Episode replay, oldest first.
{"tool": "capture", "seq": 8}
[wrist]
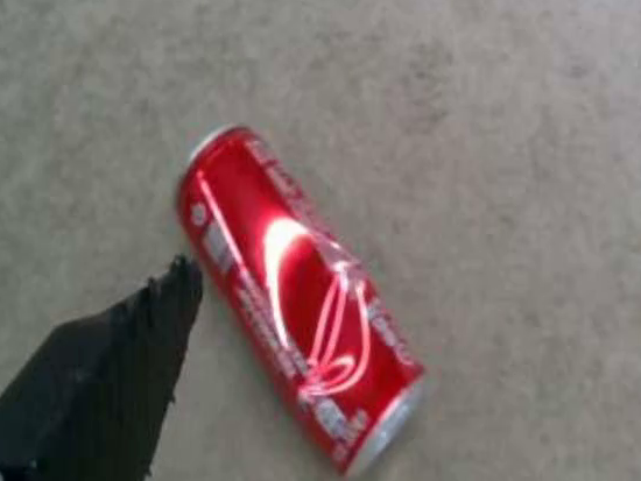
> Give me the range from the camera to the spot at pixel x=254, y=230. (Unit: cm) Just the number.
28.8
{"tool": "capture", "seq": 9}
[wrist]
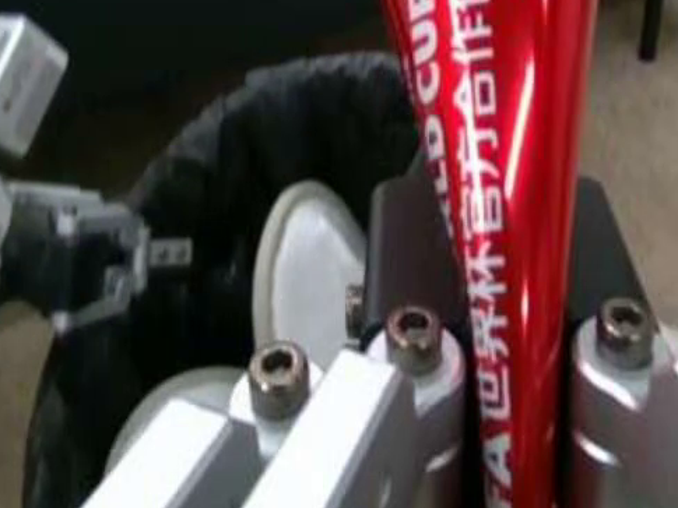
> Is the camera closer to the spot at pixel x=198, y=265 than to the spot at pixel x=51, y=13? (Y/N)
Y
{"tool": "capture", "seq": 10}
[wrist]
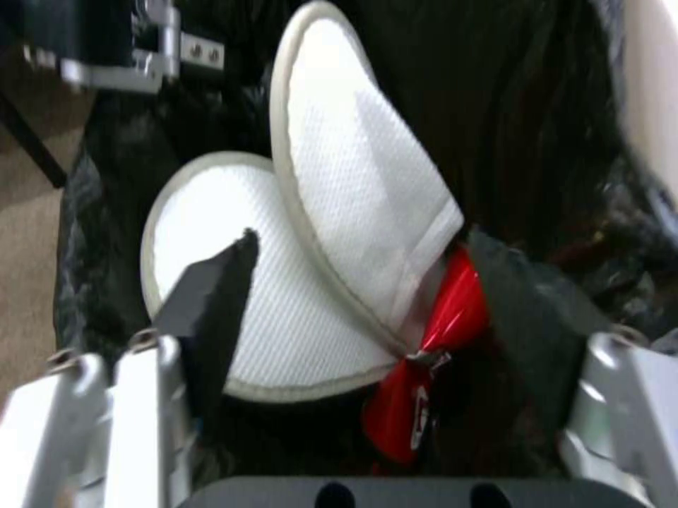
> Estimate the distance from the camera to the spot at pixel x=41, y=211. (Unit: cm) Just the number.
56.8
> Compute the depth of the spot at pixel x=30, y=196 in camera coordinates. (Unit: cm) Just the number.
58.2
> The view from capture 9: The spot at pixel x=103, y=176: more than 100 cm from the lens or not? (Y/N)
N
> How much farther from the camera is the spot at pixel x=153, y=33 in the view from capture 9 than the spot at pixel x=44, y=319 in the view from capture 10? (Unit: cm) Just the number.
21.7
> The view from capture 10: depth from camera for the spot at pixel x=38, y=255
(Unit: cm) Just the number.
53.0
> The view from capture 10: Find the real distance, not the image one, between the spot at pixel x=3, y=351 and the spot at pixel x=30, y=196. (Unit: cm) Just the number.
21.5
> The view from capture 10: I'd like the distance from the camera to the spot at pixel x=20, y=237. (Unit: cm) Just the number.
54.8
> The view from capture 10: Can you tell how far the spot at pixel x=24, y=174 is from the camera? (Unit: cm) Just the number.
60.0
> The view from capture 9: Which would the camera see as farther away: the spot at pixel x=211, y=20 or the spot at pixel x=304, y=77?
spot at pixel x=211, y=20
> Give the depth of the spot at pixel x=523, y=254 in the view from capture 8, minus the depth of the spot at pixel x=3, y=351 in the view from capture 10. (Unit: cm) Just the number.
-13.0
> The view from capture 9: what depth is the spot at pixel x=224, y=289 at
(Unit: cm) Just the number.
40.7
